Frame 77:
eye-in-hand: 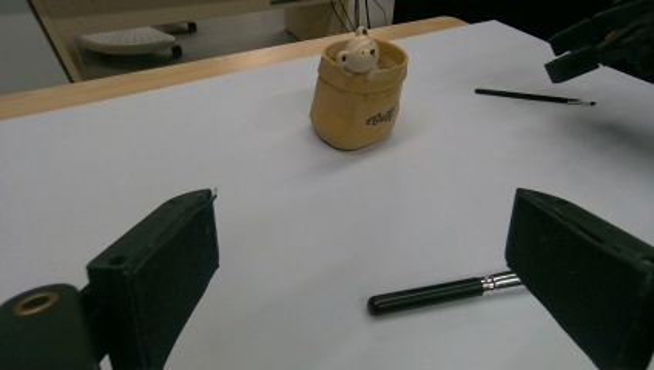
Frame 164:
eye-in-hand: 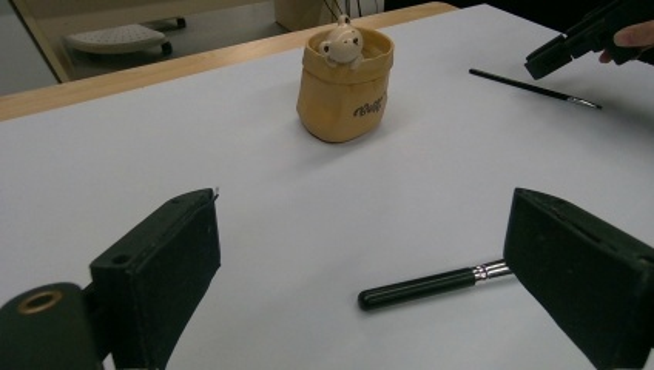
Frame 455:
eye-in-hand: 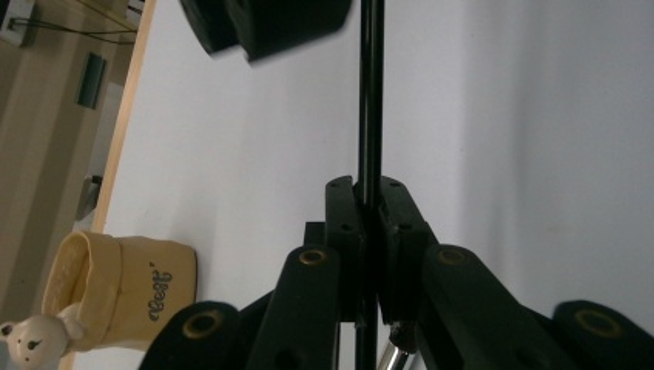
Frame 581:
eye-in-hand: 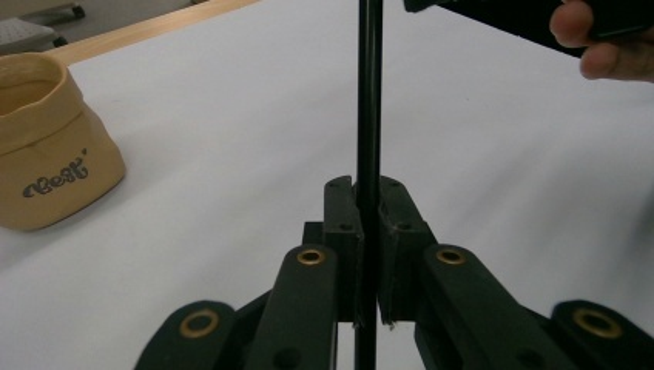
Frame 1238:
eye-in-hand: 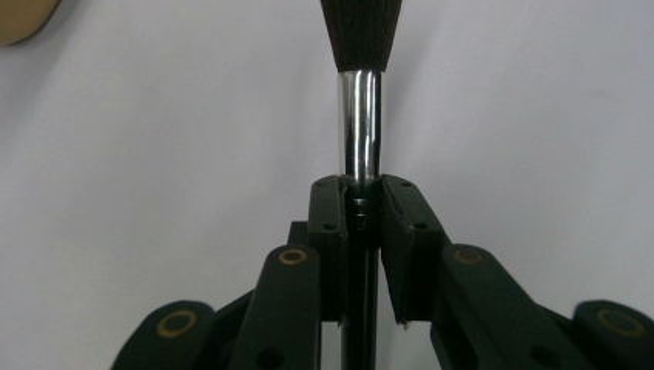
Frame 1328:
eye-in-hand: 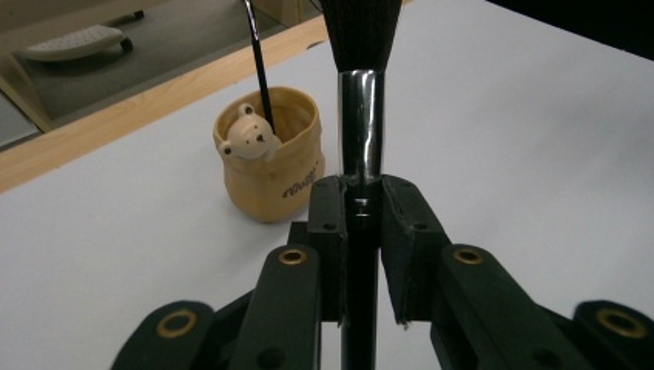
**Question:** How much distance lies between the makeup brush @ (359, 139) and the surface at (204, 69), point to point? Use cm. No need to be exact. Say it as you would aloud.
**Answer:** forty-four centimetres

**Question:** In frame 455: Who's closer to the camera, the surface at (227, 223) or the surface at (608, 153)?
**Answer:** the surface at (608, 153)

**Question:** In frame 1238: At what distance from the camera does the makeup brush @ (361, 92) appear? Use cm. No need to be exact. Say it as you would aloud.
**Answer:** eight centimetres

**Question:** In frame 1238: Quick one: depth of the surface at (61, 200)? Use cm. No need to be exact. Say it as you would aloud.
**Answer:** fifteen centimetres

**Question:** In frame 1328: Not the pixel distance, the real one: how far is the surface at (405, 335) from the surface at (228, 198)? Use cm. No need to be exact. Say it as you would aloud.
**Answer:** eighteen centimetres

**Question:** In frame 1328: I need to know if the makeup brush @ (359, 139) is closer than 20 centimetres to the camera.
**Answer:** yes

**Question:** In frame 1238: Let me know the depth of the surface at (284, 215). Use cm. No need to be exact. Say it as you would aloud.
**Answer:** fourteen centimetres

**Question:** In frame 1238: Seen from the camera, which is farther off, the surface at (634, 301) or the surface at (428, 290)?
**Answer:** the surface at (634, 301)

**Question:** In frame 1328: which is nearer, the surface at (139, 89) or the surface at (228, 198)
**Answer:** the surface at (228, 198)

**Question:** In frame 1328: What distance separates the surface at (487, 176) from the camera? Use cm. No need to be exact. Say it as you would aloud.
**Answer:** thirty centimetres

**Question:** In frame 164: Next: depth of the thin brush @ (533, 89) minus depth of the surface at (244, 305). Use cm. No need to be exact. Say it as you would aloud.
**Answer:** twenty centimetres

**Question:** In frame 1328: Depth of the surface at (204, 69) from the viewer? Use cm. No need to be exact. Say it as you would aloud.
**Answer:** forty-six centimetres

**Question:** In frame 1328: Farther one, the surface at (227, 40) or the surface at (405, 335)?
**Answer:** the surface at (227, 40)

